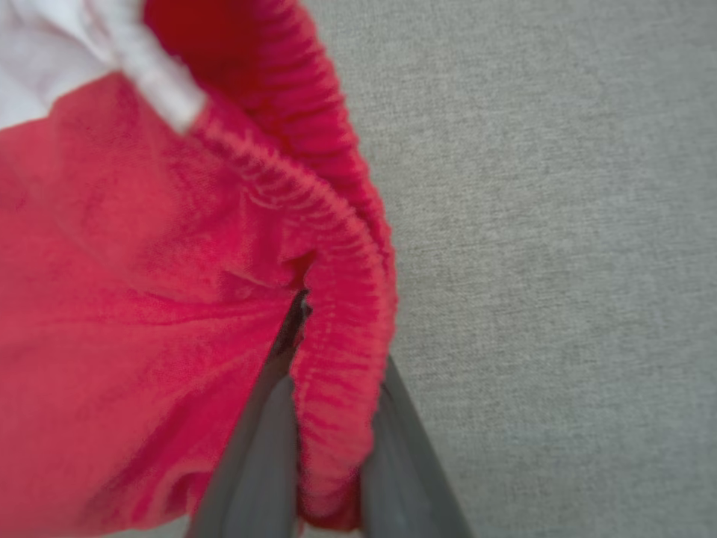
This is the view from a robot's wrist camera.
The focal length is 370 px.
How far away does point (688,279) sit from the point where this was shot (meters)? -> 0.131
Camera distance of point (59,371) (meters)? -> 0.121
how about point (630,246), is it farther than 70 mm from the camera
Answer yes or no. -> yes
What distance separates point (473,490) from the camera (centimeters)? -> 12.0
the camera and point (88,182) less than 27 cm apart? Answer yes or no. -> yes
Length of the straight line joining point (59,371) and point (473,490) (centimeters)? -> 14.9
